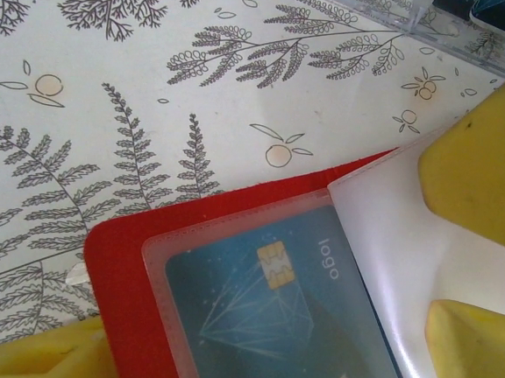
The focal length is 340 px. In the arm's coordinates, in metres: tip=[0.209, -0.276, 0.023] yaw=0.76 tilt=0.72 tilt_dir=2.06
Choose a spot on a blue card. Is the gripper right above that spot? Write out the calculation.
Blue card: pixel (278, 319)
Going straight down, the gripper lands at: (289, 320)
Gap right in the picture ≈ -0.006 m
Gap up in the picture ≈ 0.001 m
Picture right, in the arm's axes = (cos(yaw), sin(yaw)) = (cos(0.76), sin(0.76)) = (0.725, 0.689)
Picture up, in the arm's axes = (-sin(yaw), cos(yaw)) = (-0.689, 0.725)
Move = gap right × picture right + gap up × picture up = -0.006 × (0.725, 0.689) + 0.001 × (-0.689, 0.725) = (-0.005, -0.003) m
Goal = tip + move = (0.209, -0.276) + (-0.005, -0.003) = (0.204, -0.279) m
Length of the move = √((-0.005)² + (-0.003)²) = 0.006 m
Lined up (within 0.02 m)? 0.006 < 0.02, so yes
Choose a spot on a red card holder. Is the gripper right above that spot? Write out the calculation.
Red card holder: pixel (134, 328)
Going straight down, the gripper lands at: (289, 320)
Gap right in the picture ≈ -0.037 m
Gap up in the picture ≈ 0.002 m
Picture right, in the arm's axes = (cos(yaw), sin(yaw)) = (cos(0.76), sin(0.76)) = (0.725, 0.689)
Picture up, in the arm's axes = (-sin(yaw), cos(yaw)) = (-0.689, 0.725)
Move = gap right × picture right + gap up × picture up = -0.037 × (0.725, 0.689) + 0.002 × (-0.689, 0.725) = (-0.028, -0.024) m
Goal = tip + move = (0.209, -0.276) + (-0.028, -0.024) = (0.181, -0.300) m
Length of the move = √((-0.028)² + (-0.024)²) = 0.037 m
Lined up (within 0.02 m)? 0.037 ≥ 0.02, so no
